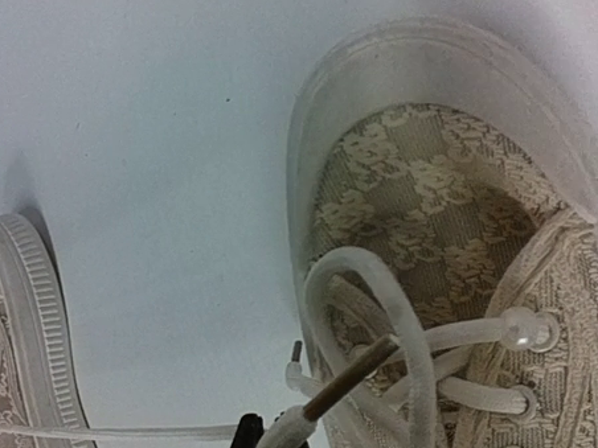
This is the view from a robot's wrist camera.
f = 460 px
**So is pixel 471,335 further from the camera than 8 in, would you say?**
Nope.

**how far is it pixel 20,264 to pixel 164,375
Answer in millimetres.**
Roughly 132 mm.

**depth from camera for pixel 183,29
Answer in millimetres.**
Roughly 217 mm.

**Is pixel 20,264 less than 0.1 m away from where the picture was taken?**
Nope.

